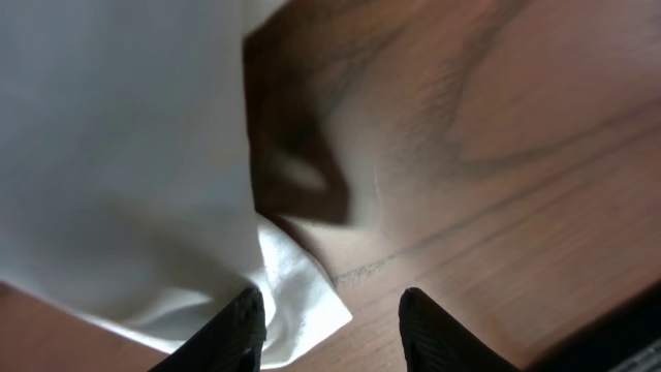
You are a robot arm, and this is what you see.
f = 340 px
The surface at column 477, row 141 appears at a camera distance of 0.113 m.
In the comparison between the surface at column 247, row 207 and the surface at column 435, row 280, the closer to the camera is the surface at column 247, row 207.
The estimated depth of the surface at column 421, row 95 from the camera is 0.100 m.
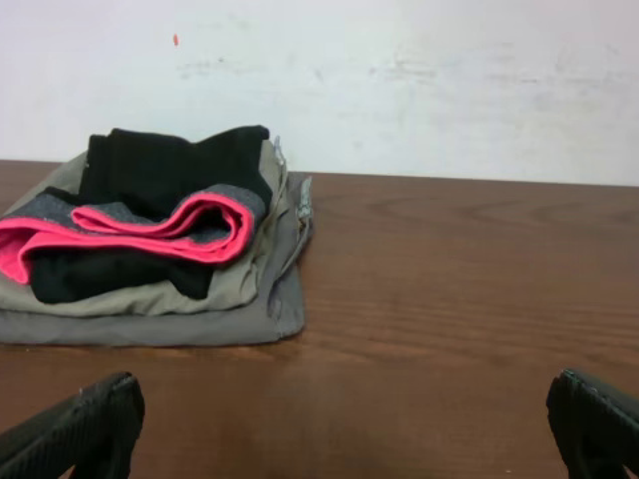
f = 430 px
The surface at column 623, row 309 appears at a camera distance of 0.372 m.
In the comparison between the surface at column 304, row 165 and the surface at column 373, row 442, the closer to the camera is the surface at column 373, row 442.
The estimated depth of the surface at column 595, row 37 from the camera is 0.510 m.
